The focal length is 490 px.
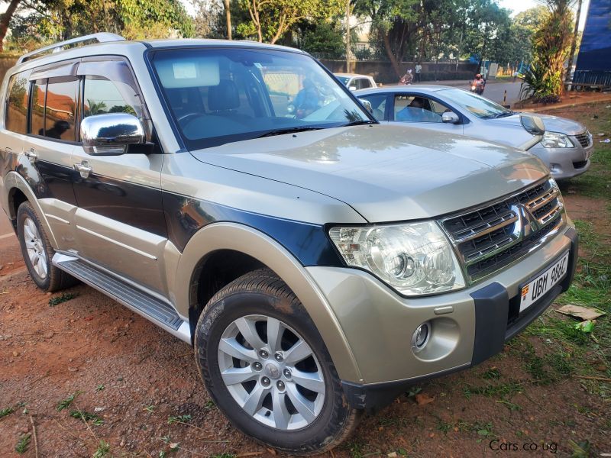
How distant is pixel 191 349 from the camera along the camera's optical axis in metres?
3.30

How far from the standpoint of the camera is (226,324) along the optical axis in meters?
2.24

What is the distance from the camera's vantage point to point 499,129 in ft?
20.3

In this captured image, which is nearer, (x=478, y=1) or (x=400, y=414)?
(x=400, y=414)

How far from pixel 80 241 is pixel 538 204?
282 centimetres

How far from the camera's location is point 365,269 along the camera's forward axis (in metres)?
1.82

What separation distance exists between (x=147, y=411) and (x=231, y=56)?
2155mm

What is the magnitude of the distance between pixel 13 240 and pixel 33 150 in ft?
9.78

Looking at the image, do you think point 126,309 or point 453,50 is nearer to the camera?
point 126,309

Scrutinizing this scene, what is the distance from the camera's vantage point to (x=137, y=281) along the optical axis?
2916mm

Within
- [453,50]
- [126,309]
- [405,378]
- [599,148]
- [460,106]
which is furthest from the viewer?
[453,50]

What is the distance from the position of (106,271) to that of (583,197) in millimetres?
5877

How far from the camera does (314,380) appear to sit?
2.04m

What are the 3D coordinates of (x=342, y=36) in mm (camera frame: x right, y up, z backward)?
(2644, 13765, -35312)

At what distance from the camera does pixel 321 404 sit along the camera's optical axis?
206 cm

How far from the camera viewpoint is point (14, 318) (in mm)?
3918

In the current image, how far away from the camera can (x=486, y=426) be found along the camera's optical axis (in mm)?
2375

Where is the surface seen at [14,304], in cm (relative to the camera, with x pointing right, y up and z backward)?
(-248, -64, -421)

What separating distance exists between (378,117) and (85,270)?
184 inches

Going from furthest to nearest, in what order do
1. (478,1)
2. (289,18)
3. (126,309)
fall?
(478,1)
(289,18)
(126,309)

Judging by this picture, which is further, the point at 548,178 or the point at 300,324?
the point at 548,178

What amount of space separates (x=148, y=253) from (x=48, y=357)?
127 cm

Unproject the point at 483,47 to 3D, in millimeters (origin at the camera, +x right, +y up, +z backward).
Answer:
(15883, 16224, -44250)
